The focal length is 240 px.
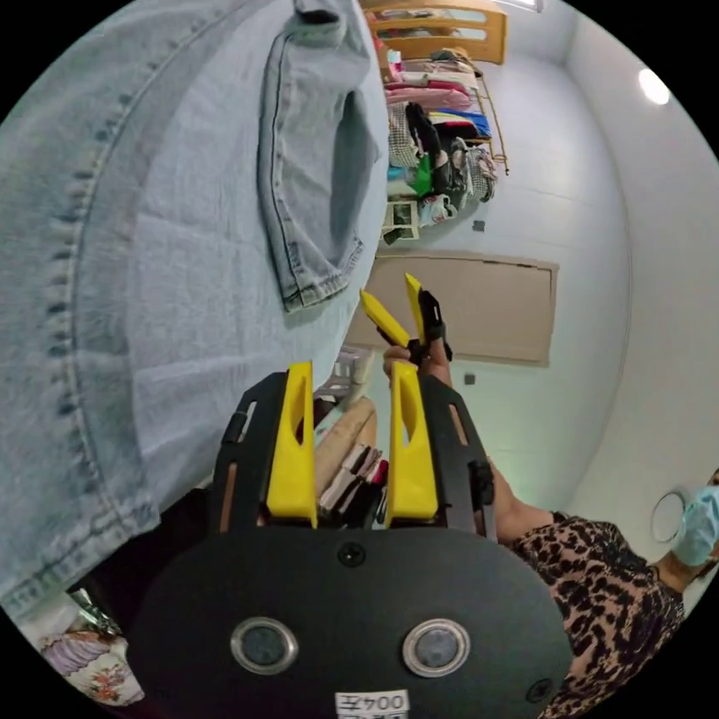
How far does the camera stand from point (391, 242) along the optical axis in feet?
6.622

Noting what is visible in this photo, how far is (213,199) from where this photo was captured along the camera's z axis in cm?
14.0

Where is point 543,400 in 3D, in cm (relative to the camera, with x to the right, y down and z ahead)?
(199.2, 42.0, 211.9)

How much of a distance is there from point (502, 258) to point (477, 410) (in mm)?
1577

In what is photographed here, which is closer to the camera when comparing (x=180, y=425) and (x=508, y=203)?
(x=180, y=425)

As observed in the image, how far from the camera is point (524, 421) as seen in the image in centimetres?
222.0

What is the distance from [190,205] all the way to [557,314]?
2.796 m

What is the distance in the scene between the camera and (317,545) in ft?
0.149

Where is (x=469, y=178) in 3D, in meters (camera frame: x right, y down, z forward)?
(0.867, -1.420, 1.460)

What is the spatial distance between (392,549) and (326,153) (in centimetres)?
41.3

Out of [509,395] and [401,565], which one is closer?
[401,565]

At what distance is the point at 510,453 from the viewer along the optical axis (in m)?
2.254

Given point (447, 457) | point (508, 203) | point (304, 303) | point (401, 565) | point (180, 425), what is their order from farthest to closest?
point (508, 203), point (304, 303), point (180, 425), point (447, 457), point (401, 565)

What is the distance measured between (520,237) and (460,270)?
72.6cm

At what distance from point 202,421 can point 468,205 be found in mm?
2617

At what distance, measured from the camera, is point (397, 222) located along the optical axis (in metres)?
1.840

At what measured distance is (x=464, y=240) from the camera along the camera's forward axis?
6.645 feet

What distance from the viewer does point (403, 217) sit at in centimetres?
181.1

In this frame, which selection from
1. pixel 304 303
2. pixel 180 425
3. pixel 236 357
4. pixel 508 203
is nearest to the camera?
pixel 180 425

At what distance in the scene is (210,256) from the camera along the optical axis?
150 millimetres

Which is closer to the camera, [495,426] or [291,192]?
[291,192]

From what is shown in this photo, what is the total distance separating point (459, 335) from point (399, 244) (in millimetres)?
1069

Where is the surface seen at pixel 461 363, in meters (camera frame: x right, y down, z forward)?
(1.054, 0.033, 2.353)
